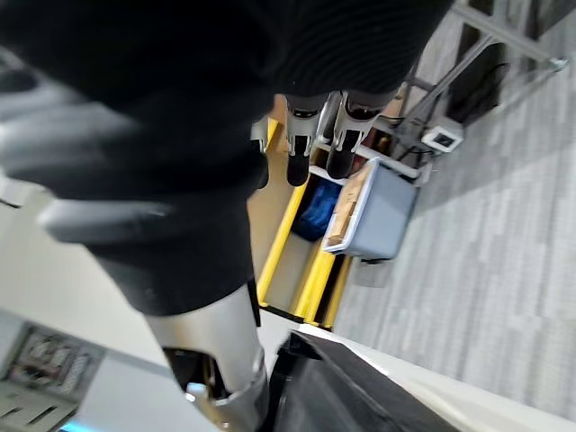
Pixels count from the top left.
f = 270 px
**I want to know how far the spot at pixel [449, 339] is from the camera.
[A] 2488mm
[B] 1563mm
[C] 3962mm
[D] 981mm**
[D] 981mm

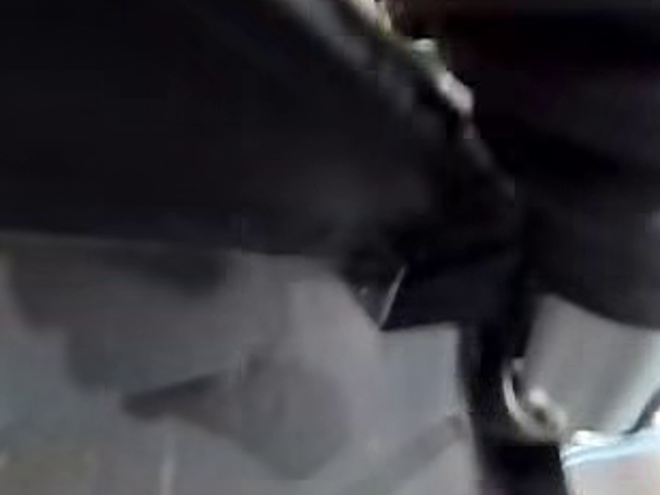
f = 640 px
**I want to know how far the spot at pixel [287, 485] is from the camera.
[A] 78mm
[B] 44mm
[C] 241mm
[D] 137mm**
[A] 78mm

